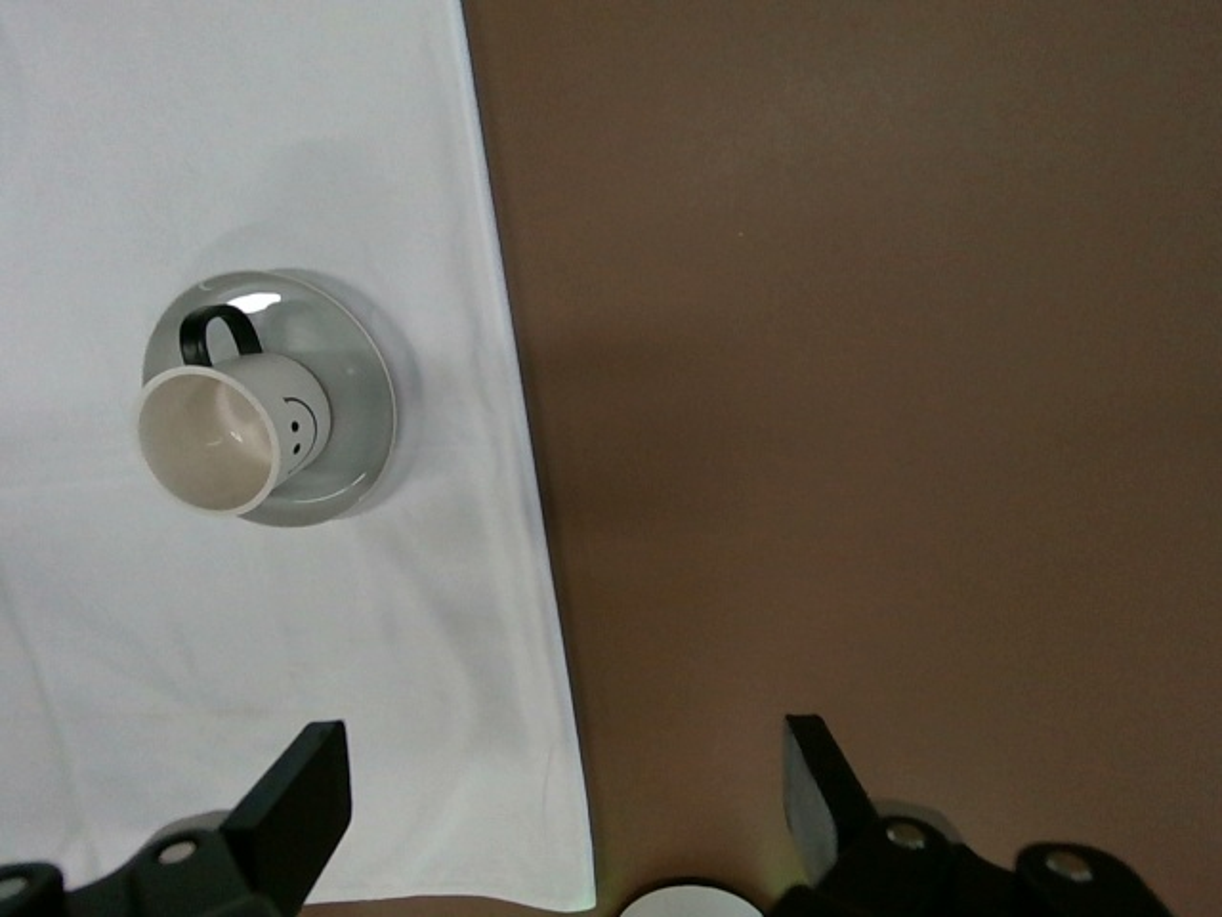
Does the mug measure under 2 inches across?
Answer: nope
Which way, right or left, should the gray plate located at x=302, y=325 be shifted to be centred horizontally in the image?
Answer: right
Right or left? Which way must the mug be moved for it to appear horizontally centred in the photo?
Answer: right
